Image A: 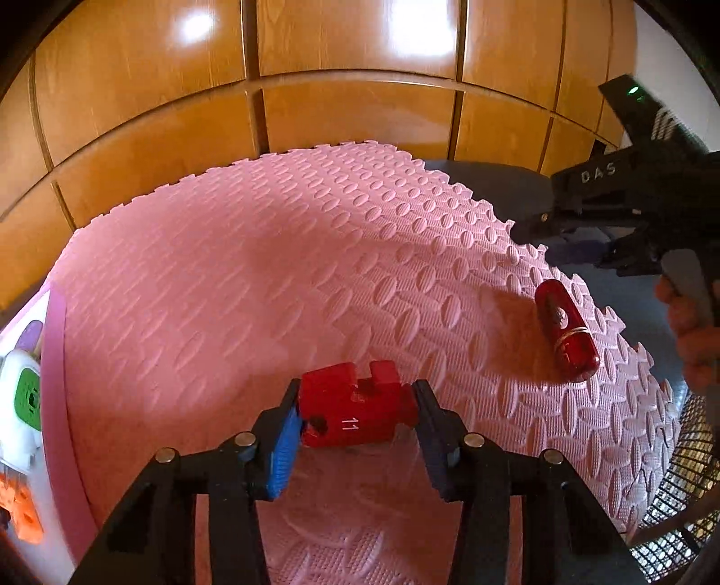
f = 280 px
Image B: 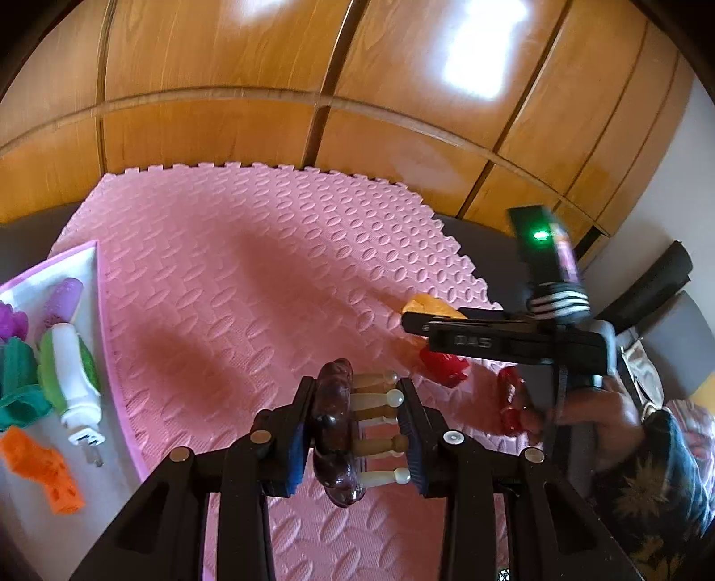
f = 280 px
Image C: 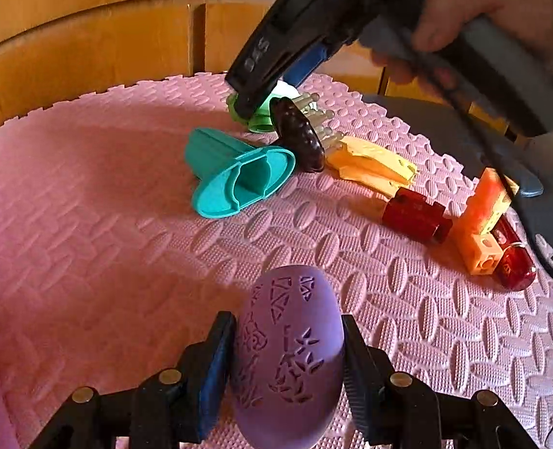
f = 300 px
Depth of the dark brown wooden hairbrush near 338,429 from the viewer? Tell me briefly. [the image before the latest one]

Maybe 8.3 cm.

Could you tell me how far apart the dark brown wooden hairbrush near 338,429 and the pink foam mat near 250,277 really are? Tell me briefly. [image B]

19.9 cm

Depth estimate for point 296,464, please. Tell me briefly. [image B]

6.8 cm.

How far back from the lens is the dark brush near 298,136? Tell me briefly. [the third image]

That's 19.1 cm.

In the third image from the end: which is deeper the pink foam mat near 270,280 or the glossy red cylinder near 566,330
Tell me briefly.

The pink foam mat is deeper.

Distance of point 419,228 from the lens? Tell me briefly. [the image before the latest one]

The depth is 40.9 cm.

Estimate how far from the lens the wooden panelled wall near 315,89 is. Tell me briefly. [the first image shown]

Roughly 33.2 cm from the viewpoint.

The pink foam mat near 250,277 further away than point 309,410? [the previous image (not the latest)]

Yes.

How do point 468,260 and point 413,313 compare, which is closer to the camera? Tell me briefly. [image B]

I'd say point 413,313.

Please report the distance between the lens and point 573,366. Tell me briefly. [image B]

About 12.0 cm.

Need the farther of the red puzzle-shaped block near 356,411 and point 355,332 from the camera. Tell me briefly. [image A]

The more distant is point 355,332.

